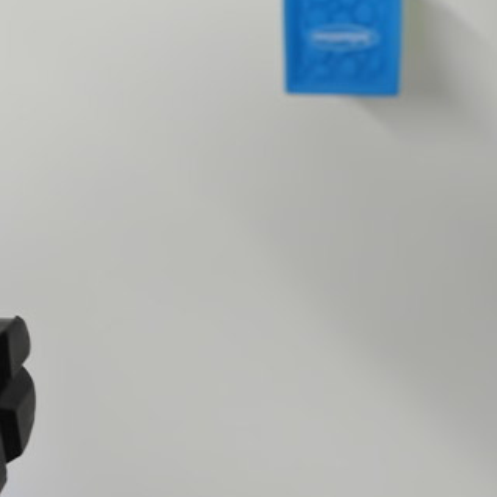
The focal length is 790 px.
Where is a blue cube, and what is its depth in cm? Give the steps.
Pixel: (343, 14)
Opposite edges: (285, 31), (401, 33)
Size in pixels = √((401 − 285)² + (33 − 31)²) = 116 px
Real size ≈ 5.2 cm
Depth = focal length × real size ÷ size in pixels = 790 × 5.2 ÷ 116 = 35.4 cm
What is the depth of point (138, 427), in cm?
52.9
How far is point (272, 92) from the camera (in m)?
0.470
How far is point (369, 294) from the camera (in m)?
0.505
